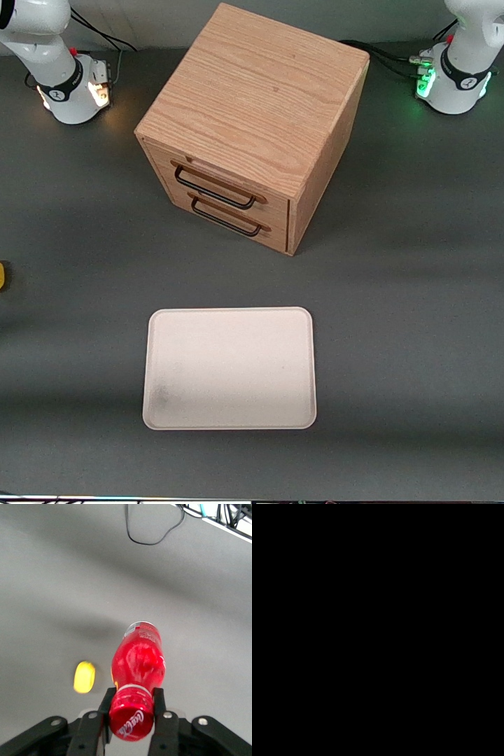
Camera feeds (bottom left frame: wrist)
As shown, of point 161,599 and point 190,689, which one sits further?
point 190,689

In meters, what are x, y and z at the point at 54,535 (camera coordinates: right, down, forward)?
(-0.170, -0.227, 0.502)

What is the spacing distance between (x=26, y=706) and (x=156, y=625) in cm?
41.8

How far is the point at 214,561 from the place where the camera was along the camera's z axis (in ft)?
1.599

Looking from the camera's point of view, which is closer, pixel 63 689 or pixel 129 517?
pixel 129 517

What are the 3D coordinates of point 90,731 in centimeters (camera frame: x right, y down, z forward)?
(-1.7, 4.8, 9.7)

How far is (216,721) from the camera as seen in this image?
97mm

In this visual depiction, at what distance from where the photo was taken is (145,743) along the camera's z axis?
0.576 meters

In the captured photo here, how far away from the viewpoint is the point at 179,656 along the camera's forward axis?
0.531 metres

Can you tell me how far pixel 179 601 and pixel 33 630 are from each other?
383mm

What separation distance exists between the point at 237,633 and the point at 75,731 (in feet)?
1.718

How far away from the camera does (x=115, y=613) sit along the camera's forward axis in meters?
0.523

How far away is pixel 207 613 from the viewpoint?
1.669 ft

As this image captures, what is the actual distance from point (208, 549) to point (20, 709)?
0.652 meters

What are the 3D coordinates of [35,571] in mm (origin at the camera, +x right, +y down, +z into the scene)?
(-223, -144, 518)

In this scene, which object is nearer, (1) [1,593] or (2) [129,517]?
(2) [129,517]

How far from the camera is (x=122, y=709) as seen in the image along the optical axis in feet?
0.364

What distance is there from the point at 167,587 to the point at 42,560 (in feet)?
1.026

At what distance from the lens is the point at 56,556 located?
0.509m

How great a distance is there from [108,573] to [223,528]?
303mm

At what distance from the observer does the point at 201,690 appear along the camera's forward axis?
21.35 inches
